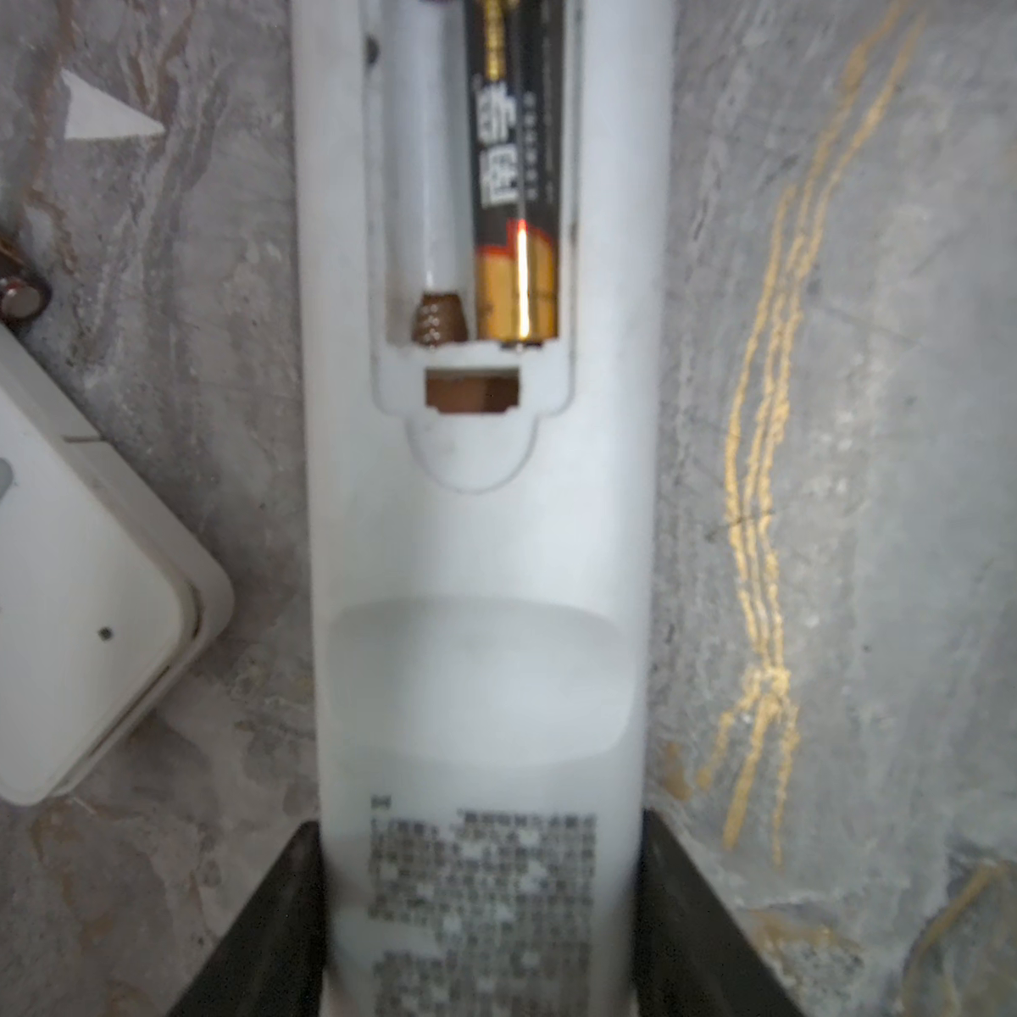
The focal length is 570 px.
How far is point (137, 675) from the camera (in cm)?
9.2
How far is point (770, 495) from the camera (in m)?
0.09
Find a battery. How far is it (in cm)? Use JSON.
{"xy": [529, 220], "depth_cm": 6.9}
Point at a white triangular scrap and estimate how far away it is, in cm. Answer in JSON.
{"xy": [99, 118], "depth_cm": 9.7}
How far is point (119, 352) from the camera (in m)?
0.10
